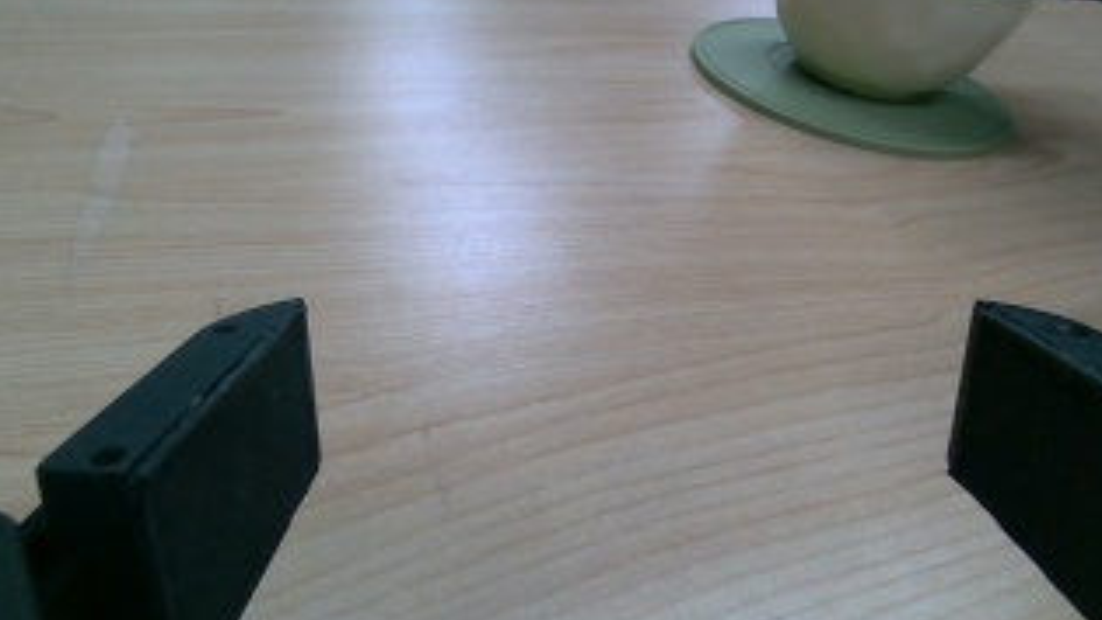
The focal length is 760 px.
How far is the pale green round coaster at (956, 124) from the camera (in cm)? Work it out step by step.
Physical size ≈ 15.3 cm
Edge pixels: (693, 46), (1005, 139)
Apparent size = √((1005 − 693)² + (139 − 46)²) = 326 px
Distance from the camera = focal length × physical size ÷ apparent size = 760 × 15.3 ÷ 326 = 35.7 cm
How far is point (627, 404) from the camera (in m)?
0.187
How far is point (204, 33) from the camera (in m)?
0.324
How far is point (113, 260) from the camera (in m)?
0.202
